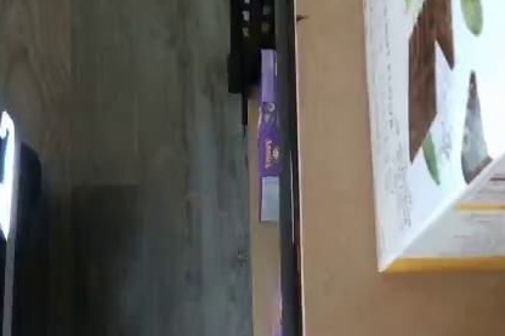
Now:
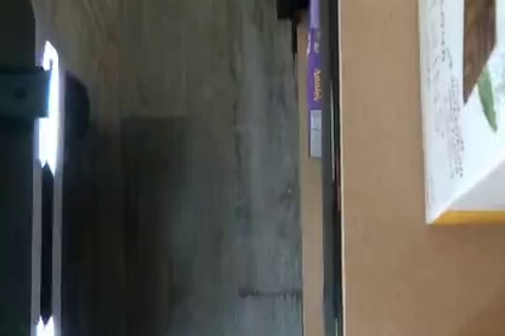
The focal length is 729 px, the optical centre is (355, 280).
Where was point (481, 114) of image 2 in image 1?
[426, 171]
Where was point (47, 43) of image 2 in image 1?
[4, 112]
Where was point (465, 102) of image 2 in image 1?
[411, 162]
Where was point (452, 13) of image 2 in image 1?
[398, 88]
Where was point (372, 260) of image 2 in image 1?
[330, 305]
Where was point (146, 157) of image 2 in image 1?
[97, 223]
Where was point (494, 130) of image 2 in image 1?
[437, 185]
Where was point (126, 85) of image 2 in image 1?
[78, 154]
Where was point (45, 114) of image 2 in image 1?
[0, 180]
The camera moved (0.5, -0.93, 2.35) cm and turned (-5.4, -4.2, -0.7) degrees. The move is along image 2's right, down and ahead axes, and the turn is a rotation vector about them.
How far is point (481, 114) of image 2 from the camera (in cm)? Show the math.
Match in image 1: (426, 171)
Lens distortion: small
With the camera's turn undone = (426, 171) rotated by (5.4, 4.2, 0.7) degrees = (484, 99)
Shift in y = 99 - 114 = -15 px
Pixels from centre = 99 - 280 = -181 px
Depth = (focal length · move down - pixels from centre · move ahead) / shift = (729 · (-0.93) - (-181) · 2.35) / (-15) = (-677.97 - (-425.35)) / (-15) = -252.62 / (-15) = 16.8 cm
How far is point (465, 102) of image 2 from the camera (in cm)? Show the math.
Match in image 1: (411, 162)
Lens distortion: small
With the camera's turn undone = (411, 162) rotated by (5.4, 4.2, 0.7) degrees = (469, 90)
Shift in y = 90 - 102 = -12 px
Pixels from centre = 90 - 280 = -190 px
Depth = (focal length · move down - pixels from centre · move ahead) / shift = (729 · (-0.93) - (-190) · 2.35) / (-12) = (-677.97 - (-446.5)) / (-12) = -231.47 / (-12) = 19.3 cm
